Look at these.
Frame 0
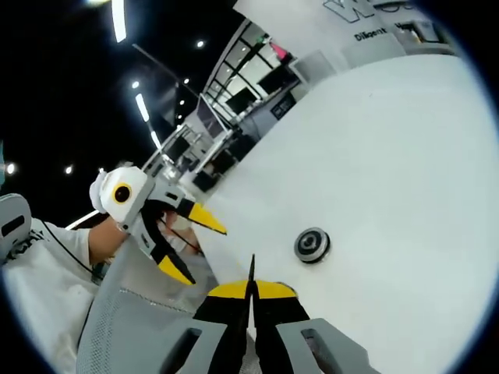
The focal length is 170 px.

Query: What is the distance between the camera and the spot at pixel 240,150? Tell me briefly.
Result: 112.7 inches or so.
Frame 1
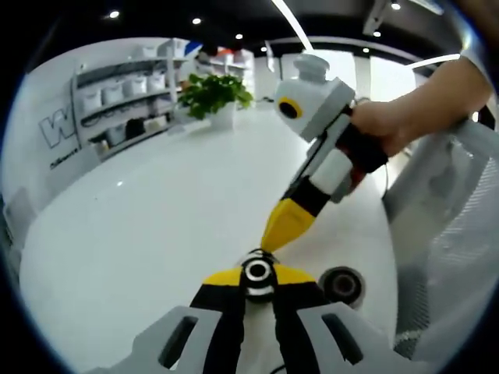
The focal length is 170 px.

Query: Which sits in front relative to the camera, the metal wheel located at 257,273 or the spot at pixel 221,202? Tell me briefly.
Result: Should be the metal wheel located at 257,273.
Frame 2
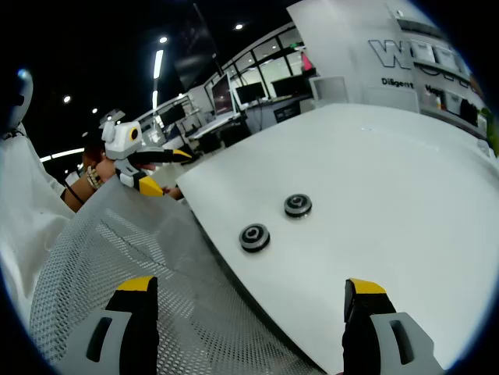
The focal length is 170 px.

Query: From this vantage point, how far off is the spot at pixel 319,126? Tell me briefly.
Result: 23.6 inches.
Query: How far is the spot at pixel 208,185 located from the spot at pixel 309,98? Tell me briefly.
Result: Around 86.7 inches.
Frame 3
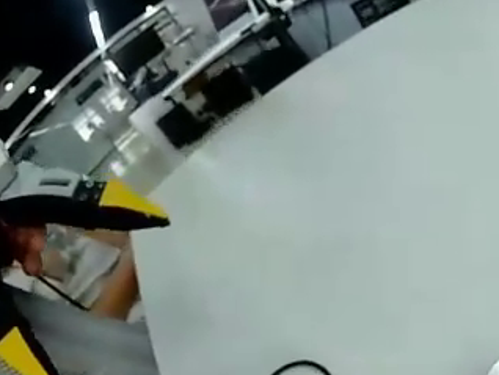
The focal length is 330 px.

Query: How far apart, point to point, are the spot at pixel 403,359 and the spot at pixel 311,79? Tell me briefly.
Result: Just about 17.4 inches.
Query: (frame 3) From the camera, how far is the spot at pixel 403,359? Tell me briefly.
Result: Somewhere near 4.5 inches.
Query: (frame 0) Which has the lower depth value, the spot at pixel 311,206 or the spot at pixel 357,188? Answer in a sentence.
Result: That's the spot at pixel 357,188.
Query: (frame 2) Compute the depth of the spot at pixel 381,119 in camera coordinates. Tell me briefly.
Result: Somewhere near 22.5 inches.
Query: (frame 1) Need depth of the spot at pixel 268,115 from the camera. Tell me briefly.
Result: Close to 43.5 inches.
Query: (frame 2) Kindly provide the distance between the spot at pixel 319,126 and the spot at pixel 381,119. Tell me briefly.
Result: approx 15.2 inches
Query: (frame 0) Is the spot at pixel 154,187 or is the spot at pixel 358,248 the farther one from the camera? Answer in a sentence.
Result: It's the spot at pixel 154,187.
